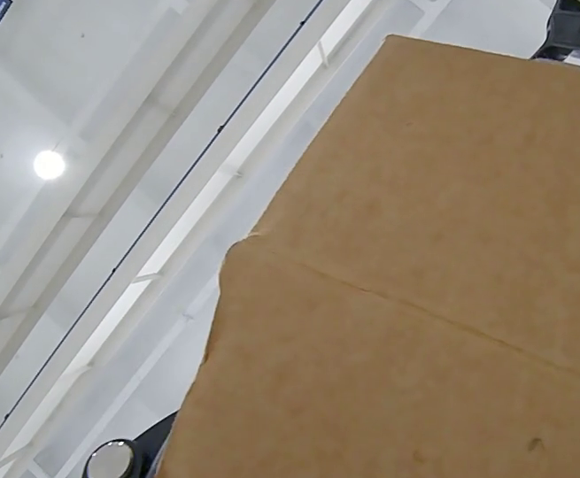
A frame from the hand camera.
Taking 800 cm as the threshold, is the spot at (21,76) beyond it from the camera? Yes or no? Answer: no
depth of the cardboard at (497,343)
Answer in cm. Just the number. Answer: 6
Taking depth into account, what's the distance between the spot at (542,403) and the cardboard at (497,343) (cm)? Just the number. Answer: 1
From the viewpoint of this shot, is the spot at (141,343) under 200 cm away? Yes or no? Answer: no
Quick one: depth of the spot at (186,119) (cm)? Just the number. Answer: 351
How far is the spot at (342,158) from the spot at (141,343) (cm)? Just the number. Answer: 427
